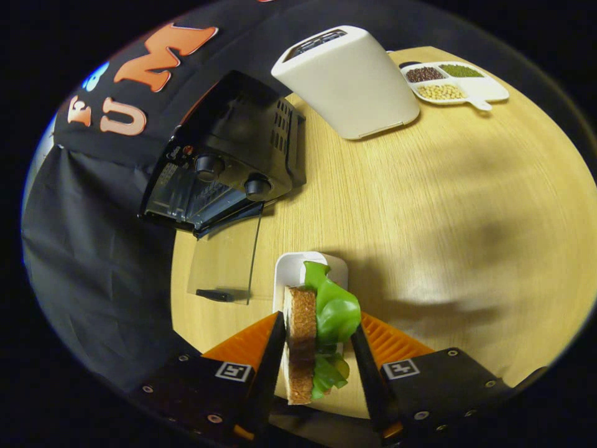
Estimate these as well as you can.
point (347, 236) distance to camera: 235 mm
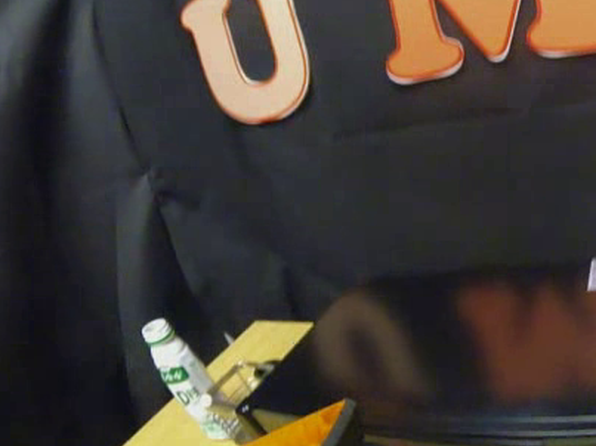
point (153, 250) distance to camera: 1062 mm
